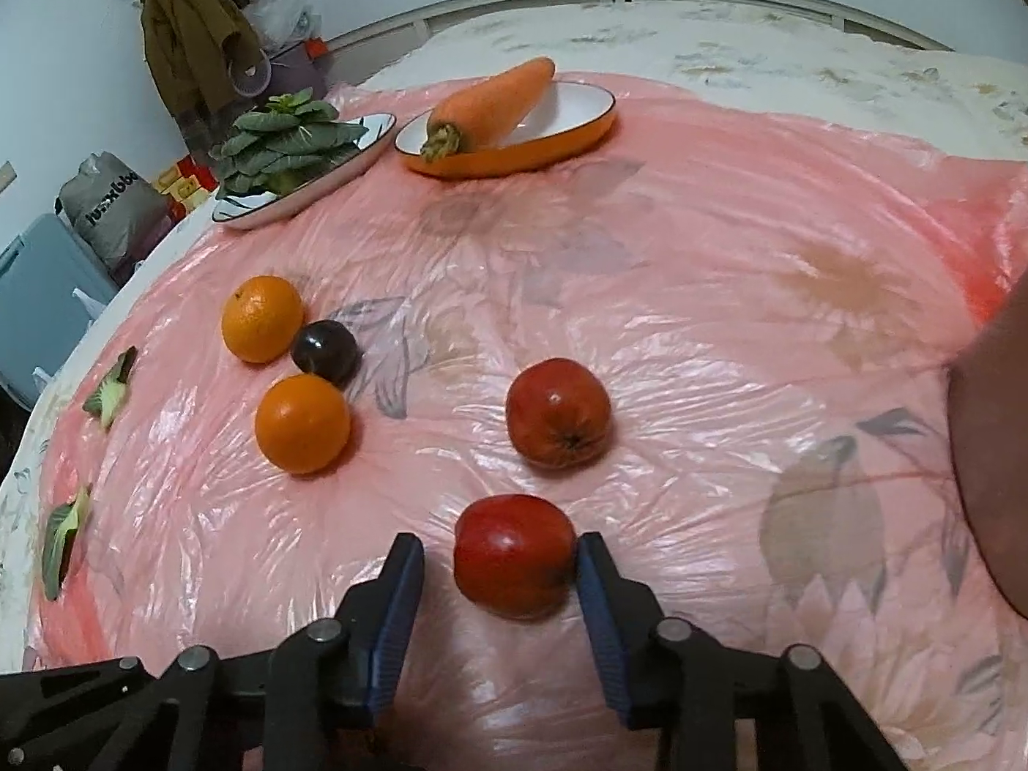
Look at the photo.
To pick up the red apple located at (512, 542), how wide is it across in centimetres?
I'd estimate 3.0 centimetres.
Which is more close to camera, the orange located at (264, 310) or the red apple located at (512, 542)?
The red apple is closer to the camera.
Measure the straight-line distance from the orange located at (264, 310) to the red apple located at (512, 542). Use centimetres.
The distance is about 16.2 centimetres.
